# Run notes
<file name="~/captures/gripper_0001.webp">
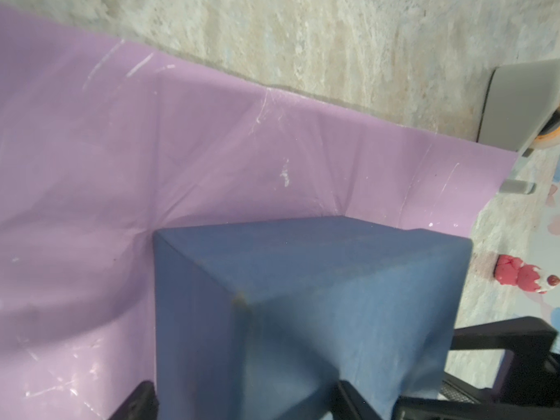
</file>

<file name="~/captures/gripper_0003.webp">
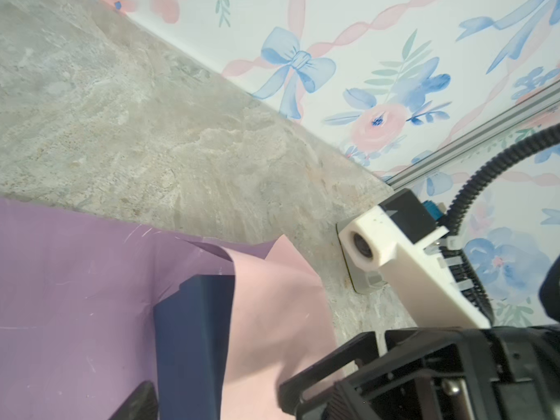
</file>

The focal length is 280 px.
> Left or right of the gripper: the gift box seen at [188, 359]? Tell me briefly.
Left, no doubt.
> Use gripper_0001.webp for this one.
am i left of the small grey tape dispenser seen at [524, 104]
Yep.
